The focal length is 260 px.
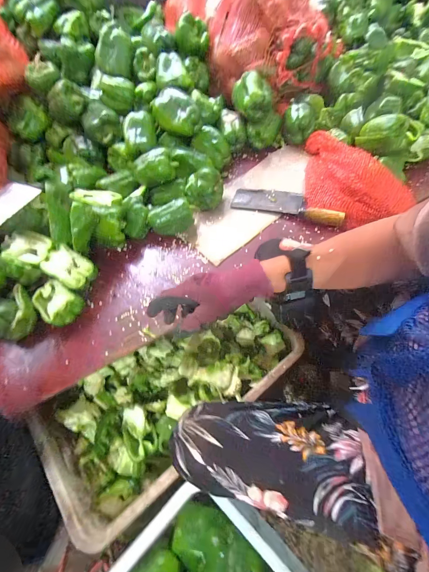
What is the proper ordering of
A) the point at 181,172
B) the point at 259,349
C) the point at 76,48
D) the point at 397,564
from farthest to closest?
the point at 76,48 > the point at 181,172 > the point at 259,349 > the point at 397,564

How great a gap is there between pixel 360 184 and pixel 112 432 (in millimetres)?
722

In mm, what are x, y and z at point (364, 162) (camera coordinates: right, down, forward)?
(329, -269, 562)

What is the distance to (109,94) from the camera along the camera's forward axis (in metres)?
0.683

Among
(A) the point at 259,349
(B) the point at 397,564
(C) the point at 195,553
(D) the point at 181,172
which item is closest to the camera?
(B) the point at 397,564

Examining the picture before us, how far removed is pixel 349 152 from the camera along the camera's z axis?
59.8cm

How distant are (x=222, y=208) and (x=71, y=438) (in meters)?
0.603

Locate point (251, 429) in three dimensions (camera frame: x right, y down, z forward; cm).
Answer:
(4.5, 17.4, 31.0)

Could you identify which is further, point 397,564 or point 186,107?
point 186,107

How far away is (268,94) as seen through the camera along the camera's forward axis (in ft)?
2.189

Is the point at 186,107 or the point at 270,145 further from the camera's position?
the point at 270,145

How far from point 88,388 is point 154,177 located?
0.498 meters

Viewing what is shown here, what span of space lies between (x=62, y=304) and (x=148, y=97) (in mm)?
613

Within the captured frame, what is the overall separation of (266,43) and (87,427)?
1030 mm

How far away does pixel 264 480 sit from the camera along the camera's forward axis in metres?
0.282

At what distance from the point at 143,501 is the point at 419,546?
14.88 inches

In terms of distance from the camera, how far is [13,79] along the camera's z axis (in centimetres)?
67.4

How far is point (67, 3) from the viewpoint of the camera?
821 millimetres

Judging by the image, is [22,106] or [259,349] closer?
[259,349]

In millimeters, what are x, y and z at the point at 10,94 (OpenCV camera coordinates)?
(-506, -476, 682)

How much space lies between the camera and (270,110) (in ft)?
2.243

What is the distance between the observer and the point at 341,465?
11.51 inches

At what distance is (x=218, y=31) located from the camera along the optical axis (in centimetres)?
77.2
